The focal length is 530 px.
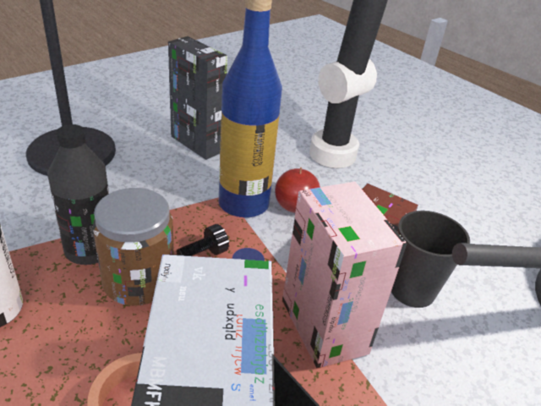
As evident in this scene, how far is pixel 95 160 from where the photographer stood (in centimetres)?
59.3

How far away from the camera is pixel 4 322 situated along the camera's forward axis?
1.842ft

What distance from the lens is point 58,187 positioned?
57.9cm

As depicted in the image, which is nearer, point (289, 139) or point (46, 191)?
point (46, 191)

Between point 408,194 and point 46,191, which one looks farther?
point 408,194

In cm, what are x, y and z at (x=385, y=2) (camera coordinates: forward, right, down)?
(72.4, 15.6, -27.1)

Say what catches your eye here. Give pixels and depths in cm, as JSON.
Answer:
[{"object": "bolt", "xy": [210, 243], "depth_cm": 67.0}, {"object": "box", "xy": [196, 95], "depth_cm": 80.9}, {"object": "jar", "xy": [132, 243], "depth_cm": 54.8}, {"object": "cup", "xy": [422, 265], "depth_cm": 59.8}]

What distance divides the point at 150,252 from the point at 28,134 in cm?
46.1

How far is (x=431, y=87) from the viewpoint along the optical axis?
1.16 metres

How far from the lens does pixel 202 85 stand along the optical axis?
0.79 meters

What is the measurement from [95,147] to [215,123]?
199mm

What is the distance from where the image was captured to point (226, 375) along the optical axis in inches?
7.99

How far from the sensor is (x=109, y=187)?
0.78m

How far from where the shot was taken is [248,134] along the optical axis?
2.192 feet

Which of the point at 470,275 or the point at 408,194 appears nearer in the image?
the point at 470,275

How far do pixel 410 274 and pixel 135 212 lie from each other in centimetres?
31.9

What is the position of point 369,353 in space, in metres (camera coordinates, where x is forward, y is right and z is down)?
(0.586, 0.108, 0.165)

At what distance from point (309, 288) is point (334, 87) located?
0.37m
